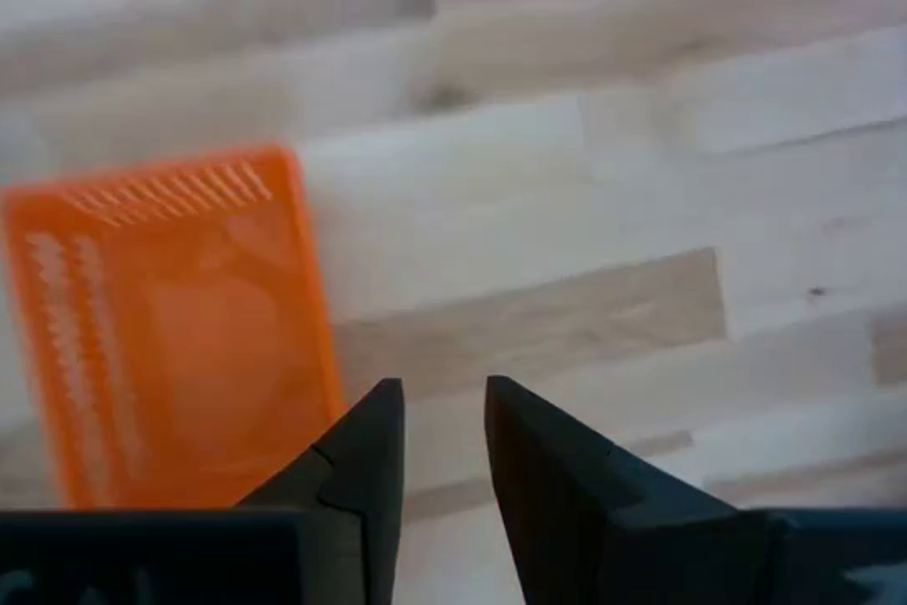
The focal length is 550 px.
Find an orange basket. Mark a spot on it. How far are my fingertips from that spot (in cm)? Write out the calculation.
Where the fingertips would meet: pixel (443, 403), depth ≈ 11.0 cm
Orange basket: pixel (162, 266), depth ≈ 25.0 cm
Forward = object depth - fingertip depth = 25.0 - 11.0 = 14.0 cm
Right of the fingertips ≈ -11.7 cm
Down from the fingertips ≈ -3.8 cm
Distance = √(forward² + right² + down²) = √(14.0² + (-11.7)² + (-3.8)²) = 18.6 cm
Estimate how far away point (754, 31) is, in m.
0.262
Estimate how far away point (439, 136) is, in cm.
25.8
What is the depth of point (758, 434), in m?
0.279
